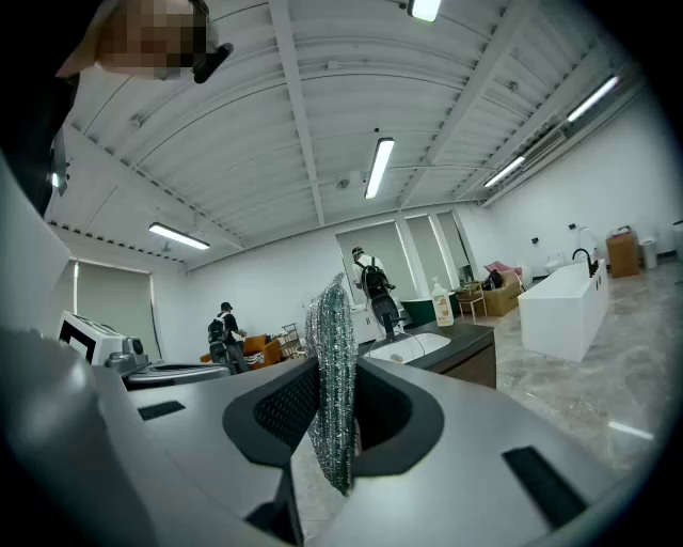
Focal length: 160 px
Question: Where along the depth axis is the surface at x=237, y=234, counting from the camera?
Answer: around 3.01 metres

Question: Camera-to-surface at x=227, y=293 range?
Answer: around 3.32 metres

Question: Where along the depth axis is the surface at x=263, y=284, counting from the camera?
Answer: around 3.39 metres

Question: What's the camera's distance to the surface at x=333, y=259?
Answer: around 3.56 metres

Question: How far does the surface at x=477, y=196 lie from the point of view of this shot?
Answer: around 3.47 metres

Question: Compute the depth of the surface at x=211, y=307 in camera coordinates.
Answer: around 3.24 metres

